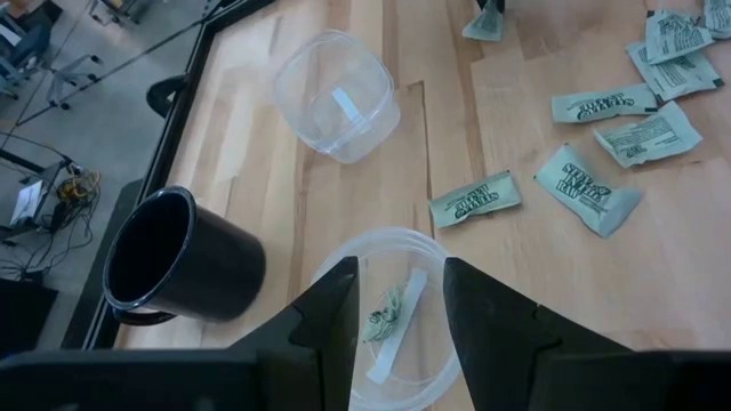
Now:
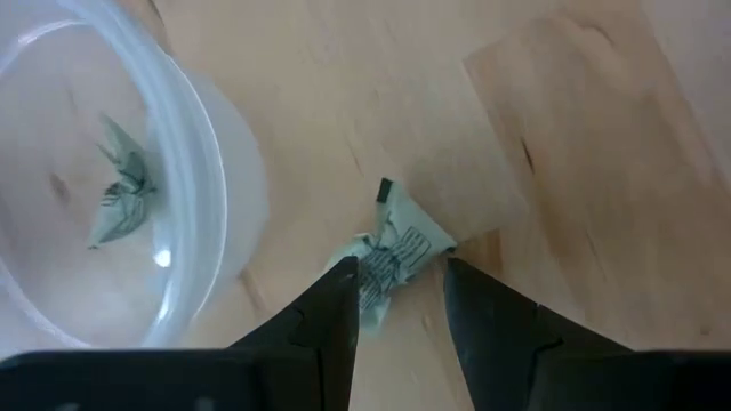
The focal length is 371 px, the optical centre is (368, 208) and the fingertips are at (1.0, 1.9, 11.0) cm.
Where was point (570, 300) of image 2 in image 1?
out of view
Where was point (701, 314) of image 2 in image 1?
out of view
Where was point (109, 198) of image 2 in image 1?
[374, 318]
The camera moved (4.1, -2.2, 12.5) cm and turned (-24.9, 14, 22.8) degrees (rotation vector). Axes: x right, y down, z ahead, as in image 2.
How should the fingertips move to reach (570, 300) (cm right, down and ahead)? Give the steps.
Match in image 1: out of view, so can't triangulate
Estimated depth ≈ 10.3 cm
Right of the camera = (x - centre x) · depth / focal length = (570 - 368) · 10.3 / 371 = 5.6 cm
Down from the camera = (y - centre y) · depth / focal length = (300 - 208) · 10.3 / 371 = 2.6 cm
From the fingertips = (right, down, depth) - fingertips = (5.6, 2.6, 10.3) - (1.0, 1.9, 11.0) = (4.6, 0.7, -0.7) cm
Between the fingers? maybe
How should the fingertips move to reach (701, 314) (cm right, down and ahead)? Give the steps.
Match in image 1: out of view, so can't triangulate
Estimated depth ≈ 9.4 cm
Right of the camera ≈ 8.6 cm
Down from the camera ≈ 2.7 cm
From the fingertips = (right, down, depth) - fingertips = (8.6, 2.7, 9.4) - (1.0, 1.9, 11.0) = (7.6, 0.8, -1.6) cm
Between the fingers? no
